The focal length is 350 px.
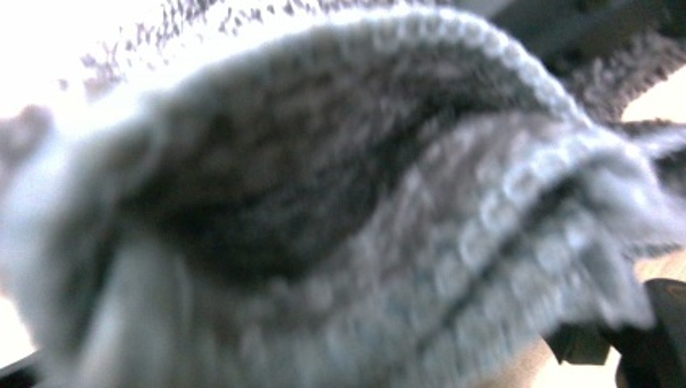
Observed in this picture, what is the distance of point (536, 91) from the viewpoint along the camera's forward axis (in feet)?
0.191

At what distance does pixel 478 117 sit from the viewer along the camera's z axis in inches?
2.59

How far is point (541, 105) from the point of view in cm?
6.0

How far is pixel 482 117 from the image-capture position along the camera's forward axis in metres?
0.065
